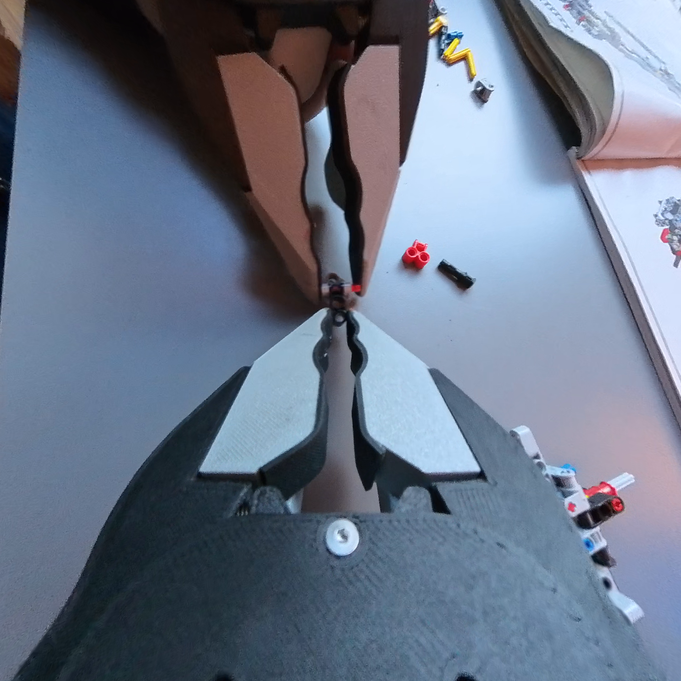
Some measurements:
Query: Depth ordering question: the point at (517,237) in front of the point at (254,291) relative to the camera? (yes/no)
Result: no
Query: Depth ordering question: the point at (25,529) in front of the point at (417,221) relative to the camera? (yes/no)
Result: yes
Query: Depth ordering question: the point at (538,321) in front of the point at (315,484) relative to the camera? (yes/no)
Result: no
Query: what is distance of the point at (394,201) to the camera
(Unit: cm) Answer in a sentence.
Result: Seen from the camera, the point at (394,201) lies at a depth of 18.9 cm.
